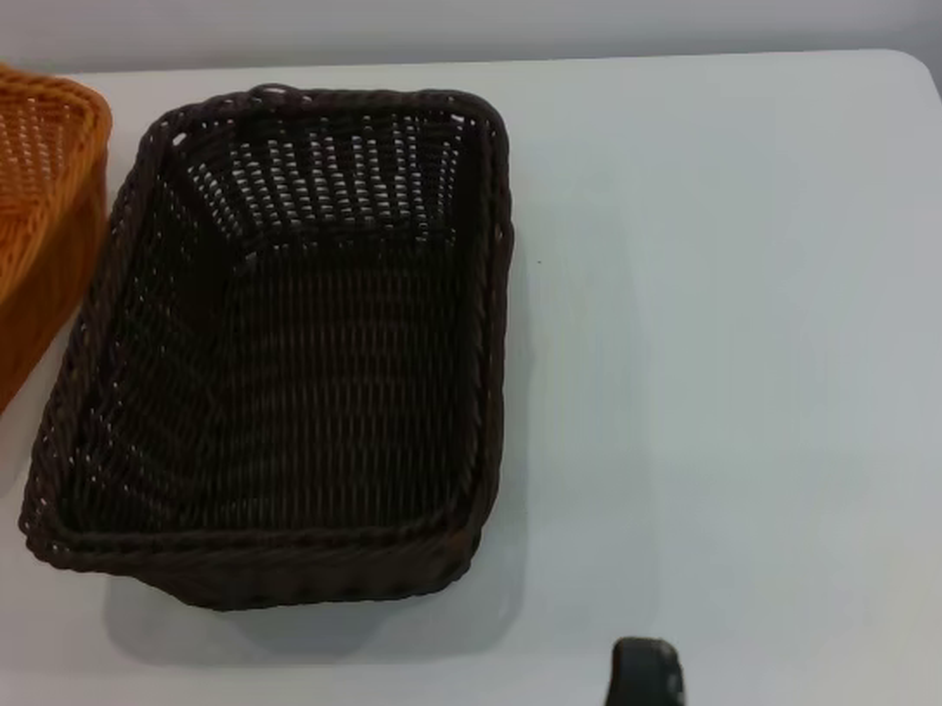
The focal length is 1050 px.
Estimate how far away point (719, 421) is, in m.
0.547
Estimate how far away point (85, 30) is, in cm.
73.0
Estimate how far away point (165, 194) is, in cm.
56.5
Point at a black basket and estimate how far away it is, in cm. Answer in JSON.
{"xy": [286, 346], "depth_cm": 58.2}
